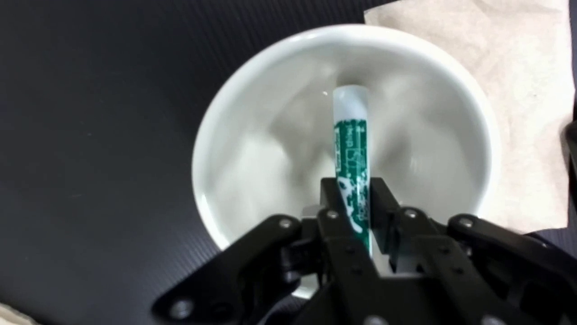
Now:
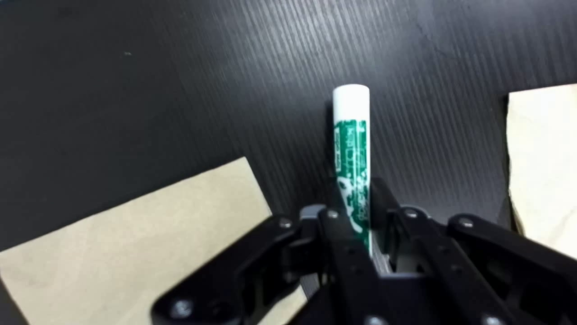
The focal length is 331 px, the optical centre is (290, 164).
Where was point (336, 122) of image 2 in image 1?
moved
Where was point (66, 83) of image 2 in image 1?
out of view
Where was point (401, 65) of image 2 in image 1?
out of view
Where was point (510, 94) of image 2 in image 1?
out of view
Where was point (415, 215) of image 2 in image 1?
on the gripper
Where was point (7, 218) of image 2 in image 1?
out of view
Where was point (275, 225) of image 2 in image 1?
on the gripper
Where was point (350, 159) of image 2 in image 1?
moved
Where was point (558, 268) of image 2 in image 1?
on the gripper
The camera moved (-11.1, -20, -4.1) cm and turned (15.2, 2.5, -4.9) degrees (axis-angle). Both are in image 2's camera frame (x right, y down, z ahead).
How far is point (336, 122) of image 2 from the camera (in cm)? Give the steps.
Match in image 1: it moved, so can't triangulate
Depth by eye: about 16.3 cm
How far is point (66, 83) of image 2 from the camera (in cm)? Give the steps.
Match in image 1: out of view, so can't triangulate
Depth by eye: about 18.4 cm
